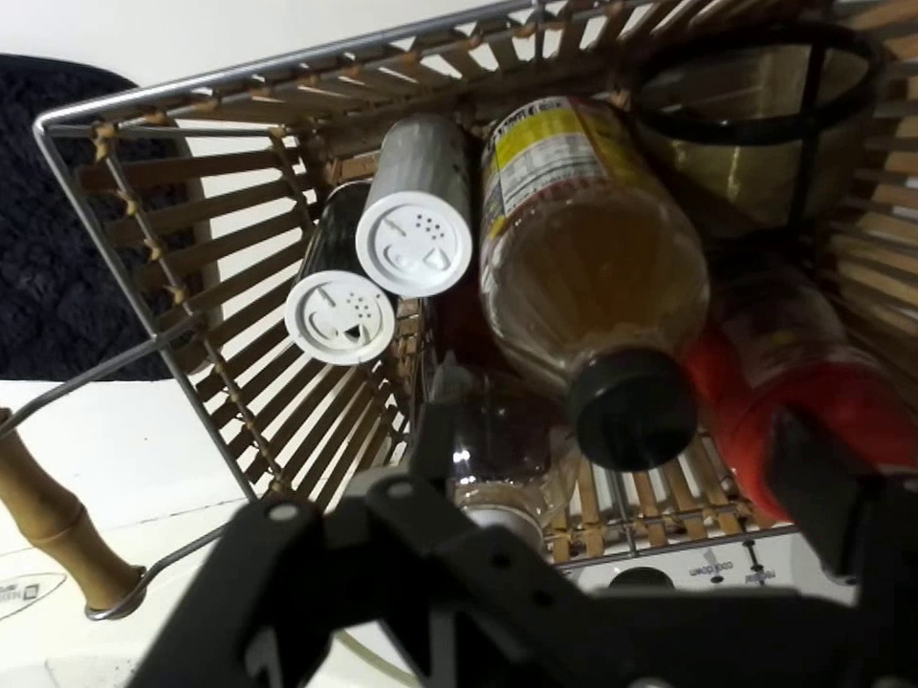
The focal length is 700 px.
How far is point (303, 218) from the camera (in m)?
0.326
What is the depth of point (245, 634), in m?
0.085
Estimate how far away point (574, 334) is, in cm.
19.7
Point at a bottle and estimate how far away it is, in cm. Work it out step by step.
Pixel: (593, 266)
Edges: (481, 284), (707, 284)
Size in the image = 707 - 481 = 226 px
True size: about 6.8 cm
Depth = focal length * true size / size in the image = 700 * 6.8 / 226 = 21.1 cm
